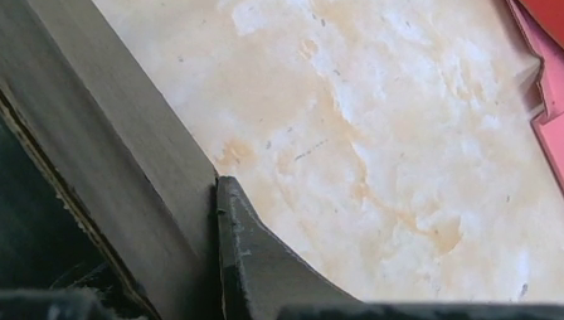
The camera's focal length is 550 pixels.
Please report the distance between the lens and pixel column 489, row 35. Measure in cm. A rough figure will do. Around 29cm.
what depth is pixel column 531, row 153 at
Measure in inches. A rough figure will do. About 12in from the camera.
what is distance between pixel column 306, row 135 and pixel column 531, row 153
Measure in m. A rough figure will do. Just about 0.14m.
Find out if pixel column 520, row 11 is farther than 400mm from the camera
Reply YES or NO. NO.
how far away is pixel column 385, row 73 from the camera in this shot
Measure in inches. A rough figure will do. About 10in from the camera.
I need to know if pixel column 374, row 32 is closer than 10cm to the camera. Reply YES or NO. NO.
